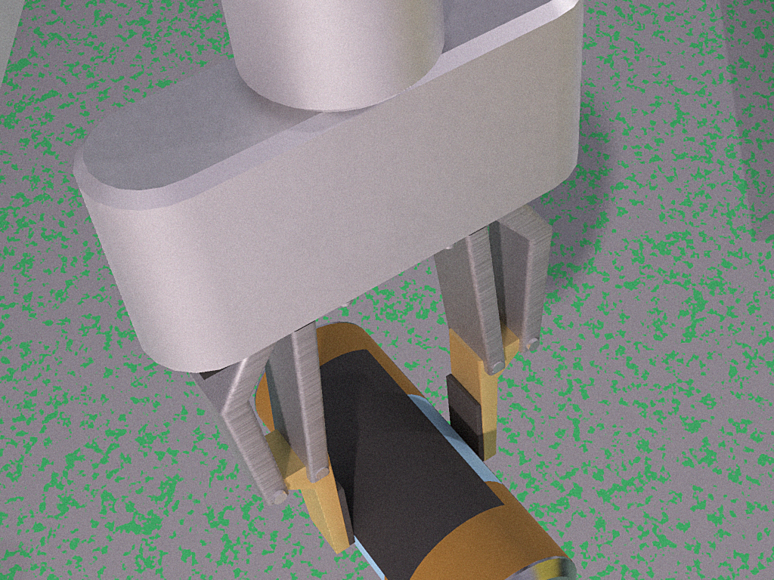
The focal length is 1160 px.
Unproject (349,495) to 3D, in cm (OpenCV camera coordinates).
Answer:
(-1.3, 7.0, 39.6)

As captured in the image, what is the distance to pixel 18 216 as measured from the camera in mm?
617

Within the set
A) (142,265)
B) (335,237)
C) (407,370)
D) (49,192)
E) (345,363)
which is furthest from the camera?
(49,192)

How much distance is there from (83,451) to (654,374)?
0.927ft

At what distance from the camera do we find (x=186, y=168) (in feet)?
0.829

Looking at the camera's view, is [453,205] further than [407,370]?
No

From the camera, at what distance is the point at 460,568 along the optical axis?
0.363 meters

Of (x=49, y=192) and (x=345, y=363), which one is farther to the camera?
(x=49, y=192)

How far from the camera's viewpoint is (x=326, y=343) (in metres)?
0.428

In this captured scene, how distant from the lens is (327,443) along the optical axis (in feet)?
1.331

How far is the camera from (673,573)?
53.4 cm

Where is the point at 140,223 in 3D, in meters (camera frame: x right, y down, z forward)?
(-0.054, -0.015, 0.252)

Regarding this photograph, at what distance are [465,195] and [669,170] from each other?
356 mm

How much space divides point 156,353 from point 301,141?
0.230ft

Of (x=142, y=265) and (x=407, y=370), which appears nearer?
(x=142, y=265)

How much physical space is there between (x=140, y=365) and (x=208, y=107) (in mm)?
332

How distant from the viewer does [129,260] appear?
0.264m

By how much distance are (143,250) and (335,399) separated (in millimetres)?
163

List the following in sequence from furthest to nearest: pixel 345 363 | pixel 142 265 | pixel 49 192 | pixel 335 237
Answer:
pixel 49 192 > pixel 345 363 > pixel 335 237 > pixel 142 265

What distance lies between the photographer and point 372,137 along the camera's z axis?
0.889 feet

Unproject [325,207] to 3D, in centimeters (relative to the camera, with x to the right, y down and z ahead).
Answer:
(-1.5, -2.0, 27.6)

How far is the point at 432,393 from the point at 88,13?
1.014ft

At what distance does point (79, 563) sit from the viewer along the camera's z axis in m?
0.534
